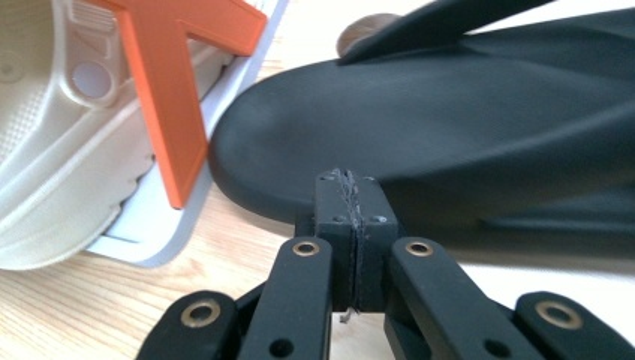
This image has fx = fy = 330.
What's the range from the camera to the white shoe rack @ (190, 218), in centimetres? Around 17.3 cm.
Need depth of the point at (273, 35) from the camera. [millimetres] Around 231 mm.
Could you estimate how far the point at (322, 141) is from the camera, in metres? Around 0.151 m.
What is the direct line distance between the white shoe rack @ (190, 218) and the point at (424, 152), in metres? Around 0.122 m.
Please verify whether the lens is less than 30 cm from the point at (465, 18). Yes.
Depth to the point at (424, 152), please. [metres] Around 0.126 m.
